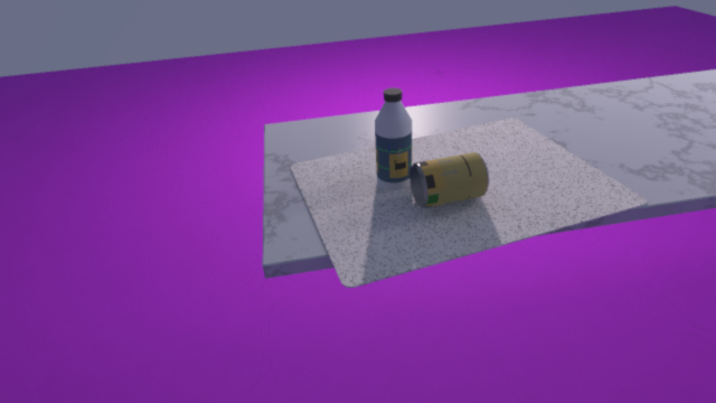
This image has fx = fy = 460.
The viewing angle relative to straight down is 56°.
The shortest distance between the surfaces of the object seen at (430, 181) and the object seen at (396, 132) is 1.9 centimetres.
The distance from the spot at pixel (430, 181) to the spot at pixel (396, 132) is 10.1 centimetres.
